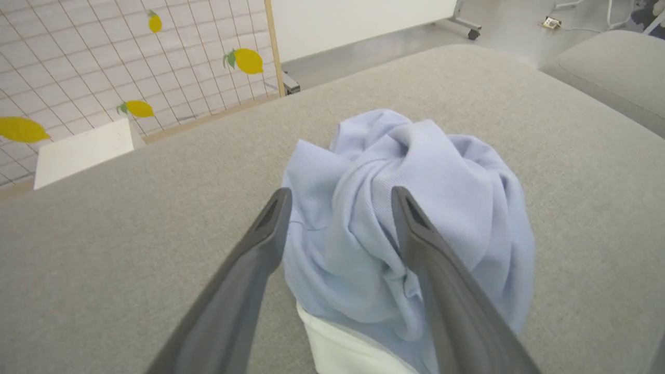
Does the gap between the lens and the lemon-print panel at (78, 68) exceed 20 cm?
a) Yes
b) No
a) Yes
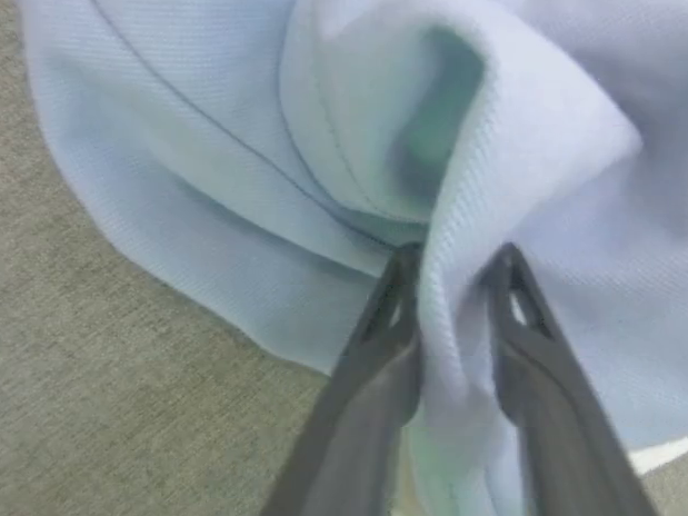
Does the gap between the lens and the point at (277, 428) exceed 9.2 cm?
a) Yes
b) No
a) Yes
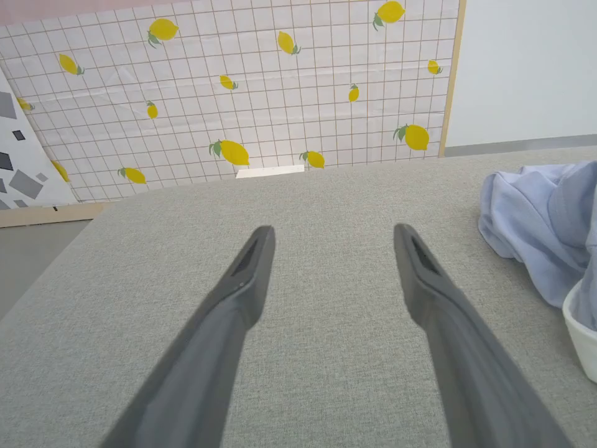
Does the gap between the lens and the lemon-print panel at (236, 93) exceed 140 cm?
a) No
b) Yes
a) No
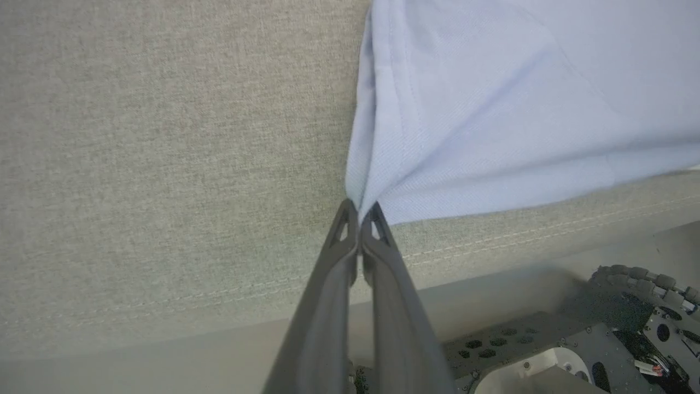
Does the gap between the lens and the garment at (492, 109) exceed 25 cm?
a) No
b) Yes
a) No
